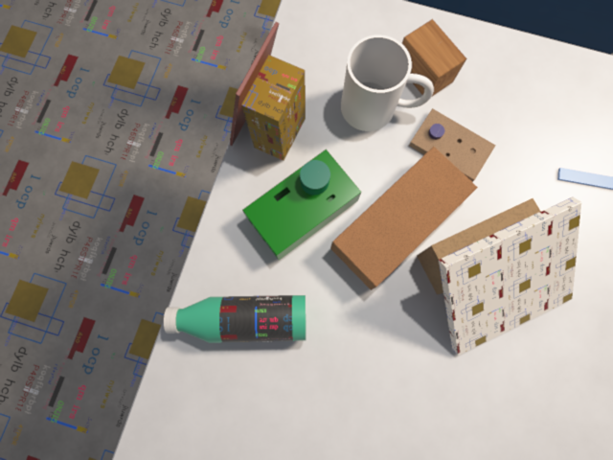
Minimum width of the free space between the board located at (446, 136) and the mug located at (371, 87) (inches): 0.9
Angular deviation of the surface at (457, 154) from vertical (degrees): 90
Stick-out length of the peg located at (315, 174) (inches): 1.0
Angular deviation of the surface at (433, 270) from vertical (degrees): 0
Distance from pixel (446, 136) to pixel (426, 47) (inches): 4.5
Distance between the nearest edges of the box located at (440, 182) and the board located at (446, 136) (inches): 0.2
